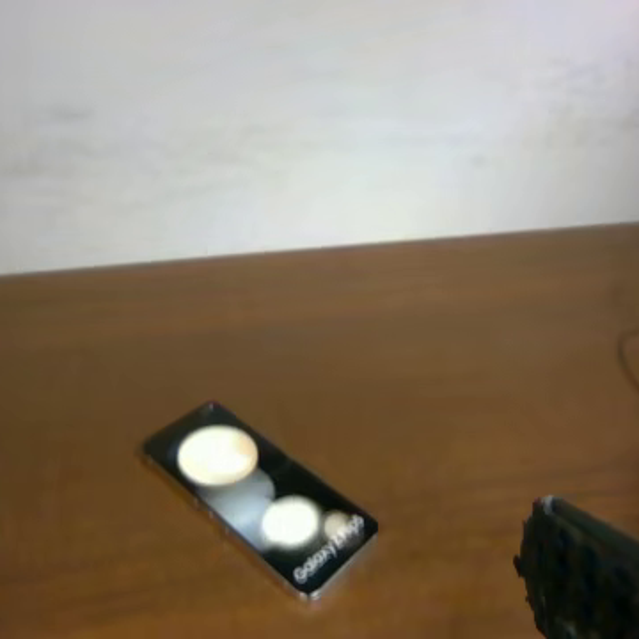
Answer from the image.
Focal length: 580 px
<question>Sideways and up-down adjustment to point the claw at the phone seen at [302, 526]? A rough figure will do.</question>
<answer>Aiming the tool tip at the phone seen at [302, 526] without moving forward requires 2 centimeters right and 20 centimeters down.</answer>
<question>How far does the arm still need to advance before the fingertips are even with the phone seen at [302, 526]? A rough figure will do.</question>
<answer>The phone seen at [302, 526] lies ahead of the gripper tips, along the gripper axis, by 19 centimeters.</answer>
